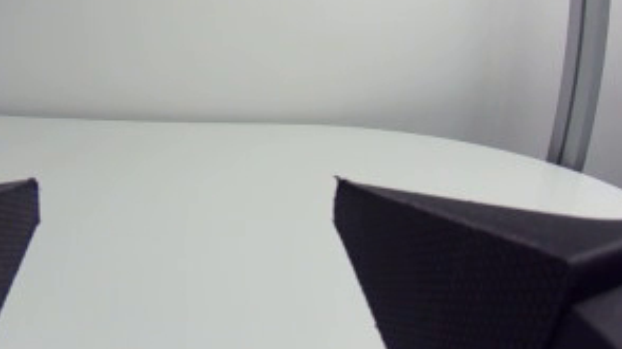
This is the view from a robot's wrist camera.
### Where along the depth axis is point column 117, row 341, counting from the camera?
around 12 inches

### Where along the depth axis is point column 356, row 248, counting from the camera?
around 4 inches

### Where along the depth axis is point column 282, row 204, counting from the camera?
around 21 inches

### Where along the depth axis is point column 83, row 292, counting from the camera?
around 14 inches

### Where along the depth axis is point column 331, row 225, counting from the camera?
around 20 inches

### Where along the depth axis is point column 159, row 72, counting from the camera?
around 29 inches

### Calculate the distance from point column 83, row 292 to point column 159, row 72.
around 19 inches

